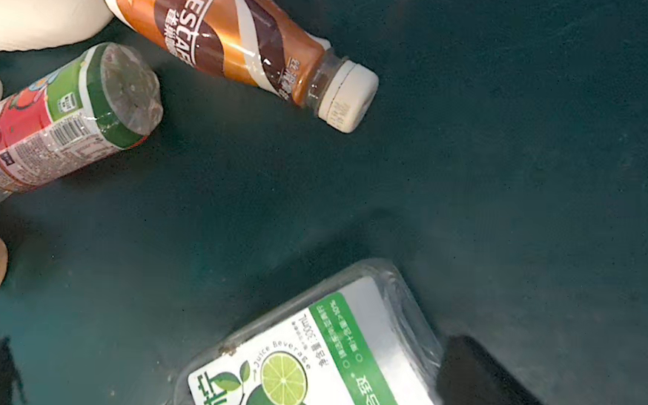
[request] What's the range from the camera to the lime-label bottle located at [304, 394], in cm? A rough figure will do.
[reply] 25 centimetres
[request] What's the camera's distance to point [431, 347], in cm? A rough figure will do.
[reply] 25 centimetres
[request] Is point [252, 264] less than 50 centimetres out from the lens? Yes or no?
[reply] yes
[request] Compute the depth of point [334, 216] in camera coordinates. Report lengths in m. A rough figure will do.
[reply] 0.28 metres
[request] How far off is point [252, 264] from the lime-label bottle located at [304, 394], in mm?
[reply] 74 millimetres
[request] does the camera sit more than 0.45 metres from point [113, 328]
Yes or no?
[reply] no
